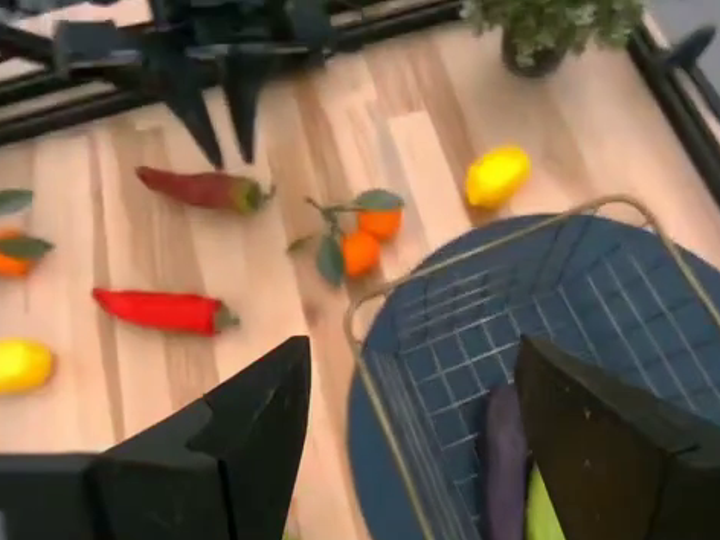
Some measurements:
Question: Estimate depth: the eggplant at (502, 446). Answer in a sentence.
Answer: It's roughly 370 mm from the lens.

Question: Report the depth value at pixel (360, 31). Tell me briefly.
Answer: Depth: 550 mm.

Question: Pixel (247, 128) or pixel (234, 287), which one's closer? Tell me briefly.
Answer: Pixel (247, 128), it seems.

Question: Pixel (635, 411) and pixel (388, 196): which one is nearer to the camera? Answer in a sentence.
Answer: Pixel (635, 411) is closer to the camera.

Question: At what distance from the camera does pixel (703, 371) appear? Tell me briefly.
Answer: Approximately 406 mm.

